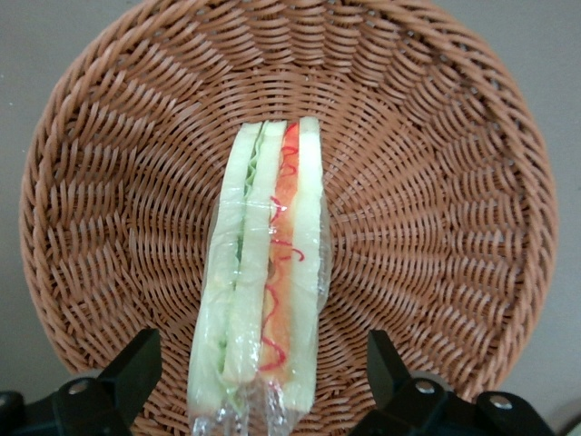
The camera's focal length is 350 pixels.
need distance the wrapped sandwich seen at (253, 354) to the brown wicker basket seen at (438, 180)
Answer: 16.3 cm
